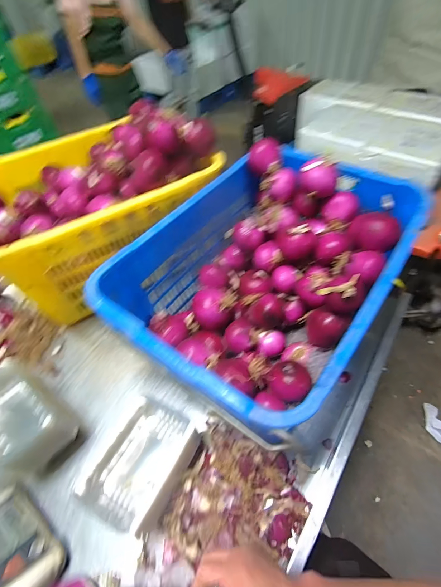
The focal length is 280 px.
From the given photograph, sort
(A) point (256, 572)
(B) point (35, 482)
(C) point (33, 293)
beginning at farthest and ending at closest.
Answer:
(C) point (33, 293) > (B) point (35, 482) > (A) point (256, 572)

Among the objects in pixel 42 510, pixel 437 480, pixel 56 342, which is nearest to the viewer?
pixel 42 510

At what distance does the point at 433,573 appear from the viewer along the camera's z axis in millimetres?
924

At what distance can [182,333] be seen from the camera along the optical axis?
613mm

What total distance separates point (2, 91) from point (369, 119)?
7.363 feet

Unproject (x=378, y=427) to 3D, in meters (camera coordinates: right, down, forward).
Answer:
(0.731, 0.618, 1.223)

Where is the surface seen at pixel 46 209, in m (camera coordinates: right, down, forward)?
(-0.438, -0.212, 0.768)

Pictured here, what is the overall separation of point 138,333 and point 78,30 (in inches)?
95.21

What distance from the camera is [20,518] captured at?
0.50 meters

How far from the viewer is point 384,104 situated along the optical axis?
2.08 meters

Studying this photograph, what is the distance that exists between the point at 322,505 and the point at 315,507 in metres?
0.01

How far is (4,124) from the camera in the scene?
1.86m

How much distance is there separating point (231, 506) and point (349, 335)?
13.53 inches

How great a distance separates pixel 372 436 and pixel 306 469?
3.071 feet

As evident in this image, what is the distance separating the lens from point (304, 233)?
2.045 ft

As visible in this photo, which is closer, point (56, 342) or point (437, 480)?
point (56, 342)

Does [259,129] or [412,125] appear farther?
[259,129]

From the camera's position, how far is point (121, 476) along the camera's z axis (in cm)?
48.7

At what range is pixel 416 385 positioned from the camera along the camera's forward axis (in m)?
1.31

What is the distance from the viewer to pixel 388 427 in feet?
4.02

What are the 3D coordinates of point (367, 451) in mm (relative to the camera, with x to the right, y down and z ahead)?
(661, 710, 1184)

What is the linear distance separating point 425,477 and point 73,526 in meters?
1.36

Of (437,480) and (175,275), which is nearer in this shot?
(175,275)
